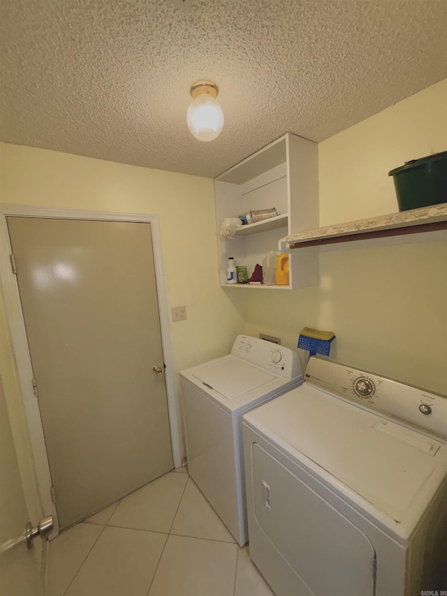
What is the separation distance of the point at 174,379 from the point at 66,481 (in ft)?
3.02

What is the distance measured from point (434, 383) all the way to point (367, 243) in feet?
2.54

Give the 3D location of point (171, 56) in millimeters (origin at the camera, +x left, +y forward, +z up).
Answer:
(182, 814, 841)

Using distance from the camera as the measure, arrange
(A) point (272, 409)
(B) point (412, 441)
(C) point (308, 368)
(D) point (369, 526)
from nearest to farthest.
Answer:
(D) point (369, 526) < (B) point (412, 441) < (A) point (272, 409) < (C) point (308, 368)

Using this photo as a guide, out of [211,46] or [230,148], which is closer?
[211,46]

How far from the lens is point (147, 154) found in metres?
1.50

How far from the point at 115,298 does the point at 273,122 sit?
1.44m

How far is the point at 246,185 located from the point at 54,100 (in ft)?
4.53

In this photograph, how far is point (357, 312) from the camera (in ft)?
4.64

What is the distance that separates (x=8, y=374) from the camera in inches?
51.1

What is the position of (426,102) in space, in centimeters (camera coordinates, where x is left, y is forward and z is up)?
(-92, 106, 89)

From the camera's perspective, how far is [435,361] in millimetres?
1138

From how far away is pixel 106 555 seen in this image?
142 cm

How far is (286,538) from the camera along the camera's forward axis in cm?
104

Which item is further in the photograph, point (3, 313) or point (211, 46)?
point (3, 313)

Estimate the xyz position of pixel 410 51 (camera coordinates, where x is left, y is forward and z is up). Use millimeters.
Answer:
(-676, 845, 892)

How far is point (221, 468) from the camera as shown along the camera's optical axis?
4.73 ft

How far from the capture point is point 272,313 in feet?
6.59

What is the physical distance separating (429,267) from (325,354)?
73 centimetres

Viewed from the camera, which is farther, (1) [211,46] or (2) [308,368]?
(2) [308,368]

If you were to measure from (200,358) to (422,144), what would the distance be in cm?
193

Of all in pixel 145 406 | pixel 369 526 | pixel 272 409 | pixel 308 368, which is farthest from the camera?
pixel 145 406

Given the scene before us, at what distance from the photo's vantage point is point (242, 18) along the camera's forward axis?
0.70 m
